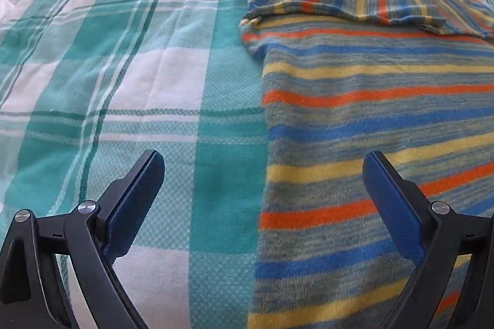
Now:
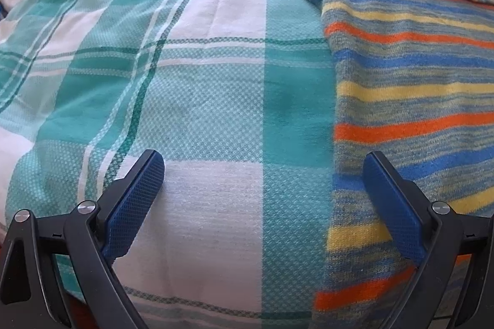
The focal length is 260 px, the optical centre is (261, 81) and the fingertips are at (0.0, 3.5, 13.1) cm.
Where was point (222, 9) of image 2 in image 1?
[163, 72]
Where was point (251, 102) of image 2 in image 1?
[181, 185]
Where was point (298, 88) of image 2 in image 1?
[230, 168]
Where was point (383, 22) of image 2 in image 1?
[331, 79]
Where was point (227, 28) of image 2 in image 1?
[165, 97]
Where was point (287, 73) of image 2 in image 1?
[220, 152]
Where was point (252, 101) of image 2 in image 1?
[182, 185]
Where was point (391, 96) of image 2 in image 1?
[327, 175]
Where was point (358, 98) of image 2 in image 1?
[288, 181]
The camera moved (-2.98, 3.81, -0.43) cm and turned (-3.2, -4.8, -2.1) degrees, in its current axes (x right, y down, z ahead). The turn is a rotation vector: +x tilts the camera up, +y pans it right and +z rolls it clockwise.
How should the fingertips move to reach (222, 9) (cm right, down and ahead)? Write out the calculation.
Match in image 1: (163, 72)
Lens distortion: small
With the camera's turn undone = (163, 72) rotated by (3.2, 4.8, 2.1) degrees = (187, 55)
Parallax in y = 55 − 9 = 46 px
Pixels from centre = 55 − 81 = -26 px
Depth = (focal length × move down − pixels from centre × move ahead) / parallax = (260 × 3.81 − (-26) × (-0.43)) / 46 = (990.6 − 11.18) / 46 = 979.42 / 46 = 21.3 cm
Right of the camera ≈ -3.3 cm
Down from the camera ≈ -6.1 cm
From the fingertips = (right, down, depth) − fingertips = (-3.3, -6.1, 21.3) − (0.0, 3.5, 13.1) = (-3.3, -9.6, 8.2) cm
Would the fingertips close on that exact spot? no
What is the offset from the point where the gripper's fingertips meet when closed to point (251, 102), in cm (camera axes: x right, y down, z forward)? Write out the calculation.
Match in image 1: (181, 185)
Lens distortion: too large to triangulate
Depth ≈ 14.2 cm
Right of the camera = (x − centre x) × depth / focal length = (251 − 261) × 14.2 / 260 = -0.5 cm
Down from the camera = (y − centre y) × depth / focal length = (102 − 81) × 14.2 / 260 = 1.1 cm
From the fingertips = (right, down, depth) − fingertips = (-0.5, 1.1, 14.2) − (0.0, 3.5, 13.1) = (-0.5, -2.4, 1.1) cm
Would the fingertips close on that exact spot? no
